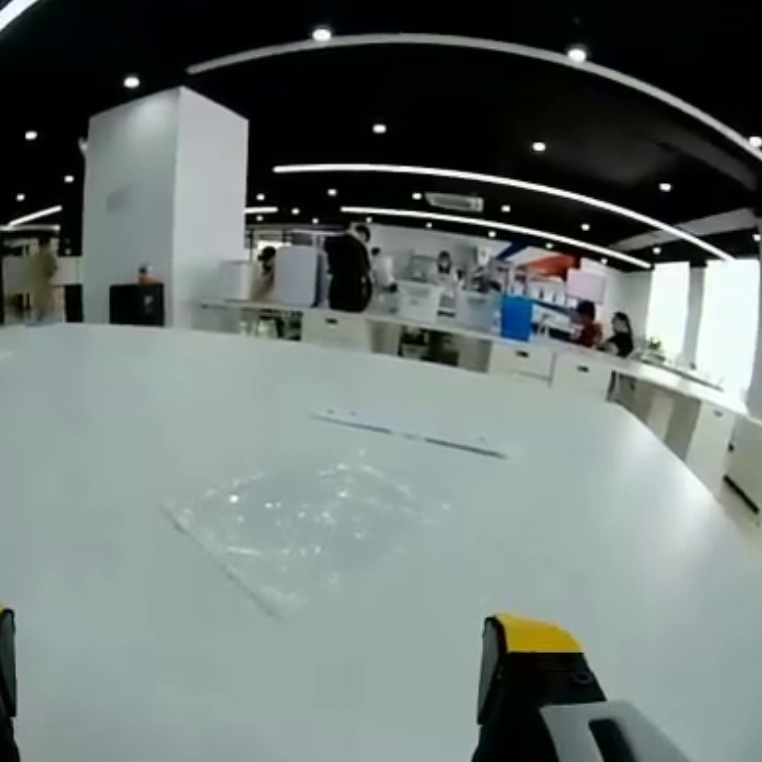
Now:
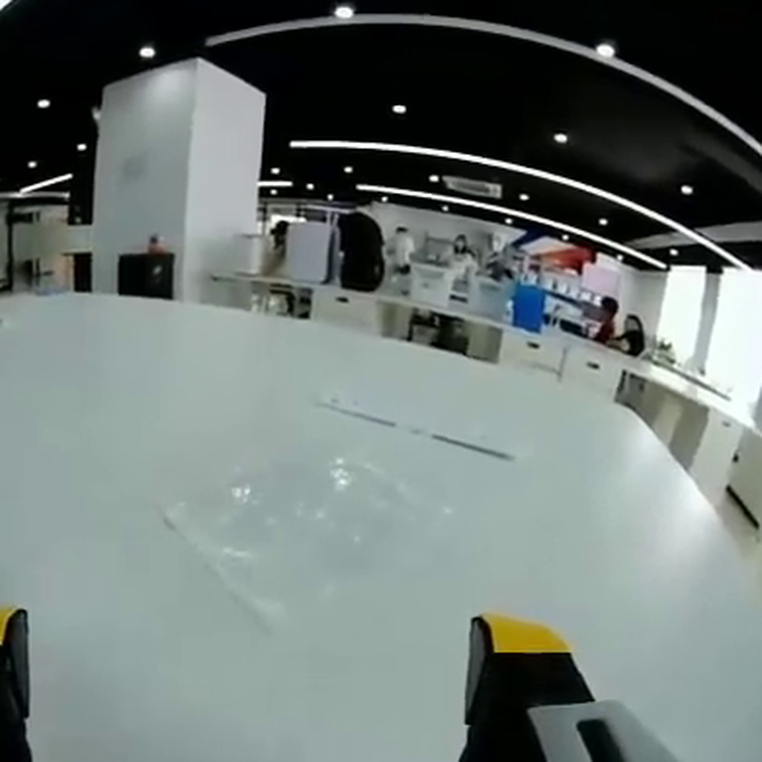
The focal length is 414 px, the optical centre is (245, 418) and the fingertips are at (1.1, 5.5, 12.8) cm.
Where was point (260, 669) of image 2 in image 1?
[273, 659]
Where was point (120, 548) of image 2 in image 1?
[129, 550]
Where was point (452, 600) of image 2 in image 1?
[458, 594]
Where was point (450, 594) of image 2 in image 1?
[456, 588]
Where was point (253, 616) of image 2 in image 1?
[261, 610]
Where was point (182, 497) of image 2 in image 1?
[187, 503]
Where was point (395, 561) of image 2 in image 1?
[400, 556]
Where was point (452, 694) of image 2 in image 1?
[464, 682]
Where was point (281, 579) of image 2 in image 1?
[288, 575]
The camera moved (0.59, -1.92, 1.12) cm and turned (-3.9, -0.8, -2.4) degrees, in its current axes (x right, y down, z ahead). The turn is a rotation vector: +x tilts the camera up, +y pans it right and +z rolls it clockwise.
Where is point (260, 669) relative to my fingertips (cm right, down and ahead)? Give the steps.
Same point in image 1: (273, 659)
Lens distortion: too large to triangulate
Depth by eye ~ 20.6 cm
Right of the camera ~ 0.9 cm
Down from the camera ~ 14.4 cm
From the fingertips = (right, down, depth) - fingertips = (0.9, 14.4, 20.6) - (1.1, 5.5, 12.8) = (-0.2, 8.9, 7.8) cm
Between the fingers? no
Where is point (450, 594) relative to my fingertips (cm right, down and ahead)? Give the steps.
Same point in image 1: (456, 588)
Lens distortion: too large to triangulate
Depth by eye ~ 26.0 cm
Right of the camera ~ 15.2 cm
Down from the camera ~ 13.1 cm
From the fingertips = (right, down, depth) - fingertips = (15.2, 13.1, 26.0) - (1.1, 5.5, 12.8) = (14.1, 7.6, 13.2) cm
Between the fingers? no
